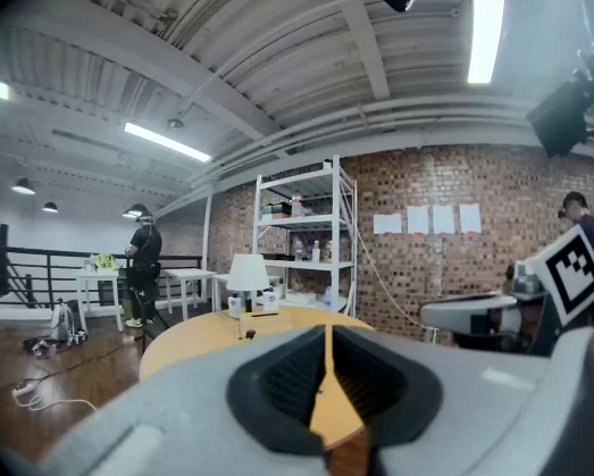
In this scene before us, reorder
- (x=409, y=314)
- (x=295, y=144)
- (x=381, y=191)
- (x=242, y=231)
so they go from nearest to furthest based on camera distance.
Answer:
1. (x=409, y=314)
2. (x=381, y=191)
3. (x=295, y=144)
4. (x=242, y=231)

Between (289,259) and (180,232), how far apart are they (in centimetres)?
390.9

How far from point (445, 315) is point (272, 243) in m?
2.448

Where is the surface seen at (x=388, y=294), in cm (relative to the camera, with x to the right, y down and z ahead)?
(93.8, 59.2, 154.7)

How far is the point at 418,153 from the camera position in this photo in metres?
1.492

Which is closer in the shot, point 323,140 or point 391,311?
point 391,311

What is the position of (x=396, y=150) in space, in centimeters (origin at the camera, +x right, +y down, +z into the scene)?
(111.4, -102.4, 163.4)

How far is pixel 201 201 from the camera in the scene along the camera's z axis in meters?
3.969

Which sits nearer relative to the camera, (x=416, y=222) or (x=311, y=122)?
(x=416, y=222)

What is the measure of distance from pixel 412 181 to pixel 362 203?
0.603 meters

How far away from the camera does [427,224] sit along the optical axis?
1.400 metres

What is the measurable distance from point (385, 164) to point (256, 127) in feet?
5.290

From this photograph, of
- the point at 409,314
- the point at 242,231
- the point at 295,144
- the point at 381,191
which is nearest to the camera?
the point at 409,314

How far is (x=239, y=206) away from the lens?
10.088ft

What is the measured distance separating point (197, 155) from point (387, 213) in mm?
2519

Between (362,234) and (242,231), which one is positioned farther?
(242,231)

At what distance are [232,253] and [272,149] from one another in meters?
1.884

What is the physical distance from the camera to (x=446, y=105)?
43.18 inches

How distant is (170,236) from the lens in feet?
14.119

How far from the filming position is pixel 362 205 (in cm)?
180.6

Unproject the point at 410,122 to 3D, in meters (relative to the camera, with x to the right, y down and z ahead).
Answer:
(1.118, -1.215, 1.325)

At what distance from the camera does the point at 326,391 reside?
353mm

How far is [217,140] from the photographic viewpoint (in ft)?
8.558
